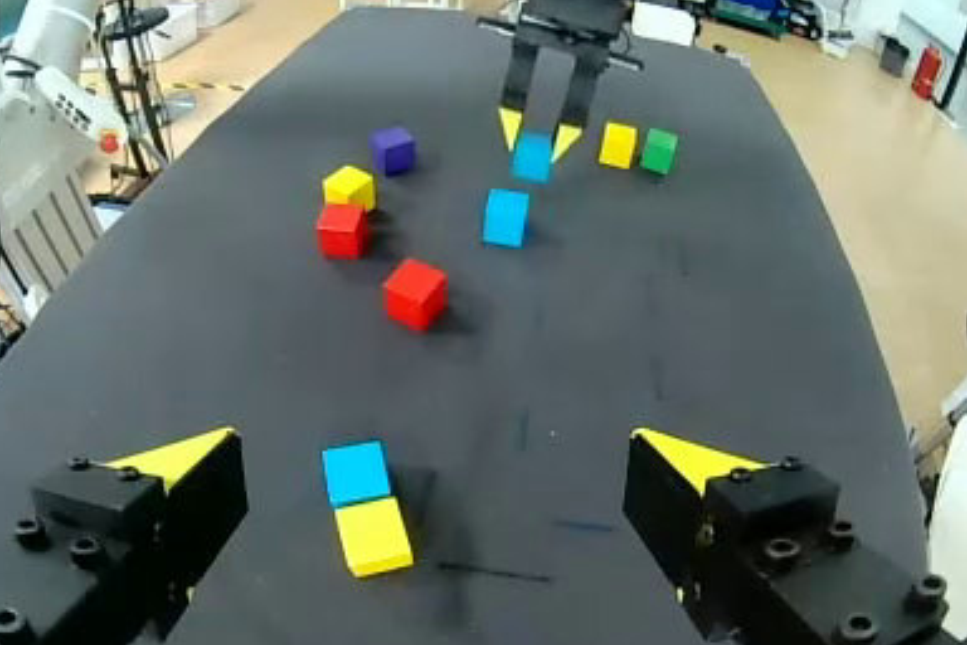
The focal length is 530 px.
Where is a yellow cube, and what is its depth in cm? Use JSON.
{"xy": [373, 535], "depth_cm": 22.0}
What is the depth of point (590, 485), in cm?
26.9
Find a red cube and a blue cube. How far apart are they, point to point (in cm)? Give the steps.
Red cube: pixel (419, 288), depth ≈ 33.6 cm
Blue cube: pixel (356, 469), depth ≈ 24.4 cm
Gap in the image plane ≈ 8.8 cm
Depth gap = 33.6 − 24.4 = 9.2 cm
Straight-line distance = √(gap in the image plane² + depth gap²) = √(8.8² + 9.2²) = 12.7 cm
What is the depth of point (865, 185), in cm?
187.3
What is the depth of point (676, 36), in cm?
234.6
